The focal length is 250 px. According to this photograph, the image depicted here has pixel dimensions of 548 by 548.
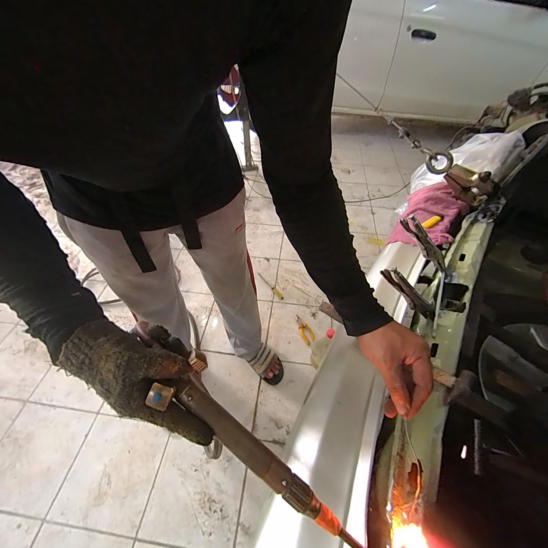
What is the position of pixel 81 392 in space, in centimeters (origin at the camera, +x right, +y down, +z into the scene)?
(-80.9, 49.7, 105.2)

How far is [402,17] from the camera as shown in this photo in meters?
1.94

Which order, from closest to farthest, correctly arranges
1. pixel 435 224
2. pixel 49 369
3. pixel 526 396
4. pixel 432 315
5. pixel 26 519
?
pixel 432 315 → pixel 526 396 → pixel 435 224 → pixel 26 519 → pixel 49 369

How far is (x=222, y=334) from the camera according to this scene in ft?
4.08

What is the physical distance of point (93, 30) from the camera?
311mm

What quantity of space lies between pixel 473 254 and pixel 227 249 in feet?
1.92

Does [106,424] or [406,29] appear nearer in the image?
[106,424]

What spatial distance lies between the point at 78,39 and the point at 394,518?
705 millimetres

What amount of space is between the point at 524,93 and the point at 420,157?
818 mm

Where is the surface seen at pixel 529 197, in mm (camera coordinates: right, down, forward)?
(969, -292, 948)

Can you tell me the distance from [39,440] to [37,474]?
0.371ft

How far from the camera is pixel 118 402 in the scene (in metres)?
0.26

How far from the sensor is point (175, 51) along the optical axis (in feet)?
1.13

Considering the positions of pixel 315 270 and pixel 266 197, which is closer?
pixel 315 270

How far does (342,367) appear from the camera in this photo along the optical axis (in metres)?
0.47

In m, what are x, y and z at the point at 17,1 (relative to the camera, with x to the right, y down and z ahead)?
(-0.274, -0.291, 0.267)

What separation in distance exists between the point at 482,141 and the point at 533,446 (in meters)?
0.93

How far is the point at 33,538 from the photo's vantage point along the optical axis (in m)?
0.80

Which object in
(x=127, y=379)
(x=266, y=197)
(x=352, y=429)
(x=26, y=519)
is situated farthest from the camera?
(x=266, y=197)

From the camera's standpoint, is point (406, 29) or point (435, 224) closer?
point (435, 224)

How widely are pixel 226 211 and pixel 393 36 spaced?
8.398 ft

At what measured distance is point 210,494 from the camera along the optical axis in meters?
0.86

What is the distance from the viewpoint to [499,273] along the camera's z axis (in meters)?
0.89
